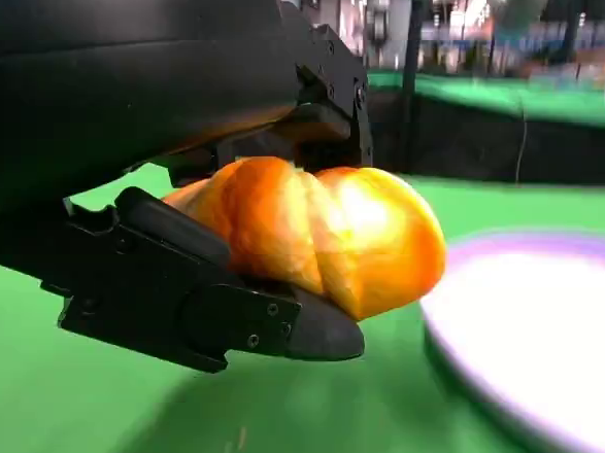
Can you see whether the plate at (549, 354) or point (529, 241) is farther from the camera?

Point (529, 241)

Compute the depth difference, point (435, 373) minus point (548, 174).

-67.8 cm

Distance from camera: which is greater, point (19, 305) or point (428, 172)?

Point (428, 172)

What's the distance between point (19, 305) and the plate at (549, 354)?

27.2 cm

